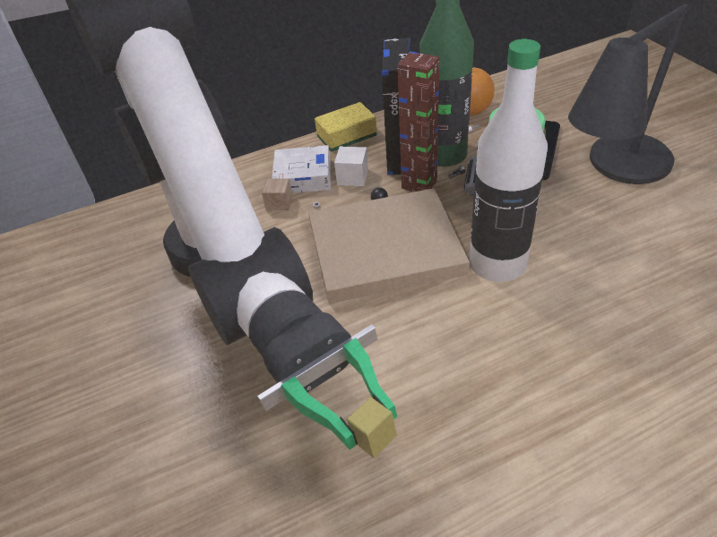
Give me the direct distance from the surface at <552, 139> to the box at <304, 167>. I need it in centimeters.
About 40.1 centimeters

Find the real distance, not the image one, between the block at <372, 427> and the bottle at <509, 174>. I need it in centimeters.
About 32.7 centimeters

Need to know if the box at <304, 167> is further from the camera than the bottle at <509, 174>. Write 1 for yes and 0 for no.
1

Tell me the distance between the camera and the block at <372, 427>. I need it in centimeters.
About 49.4 centimeters

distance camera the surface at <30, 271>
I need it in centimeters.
About 87.1 centimeters

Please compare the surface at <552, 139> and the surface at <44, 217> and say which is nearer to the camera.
The surface at <552, 139>

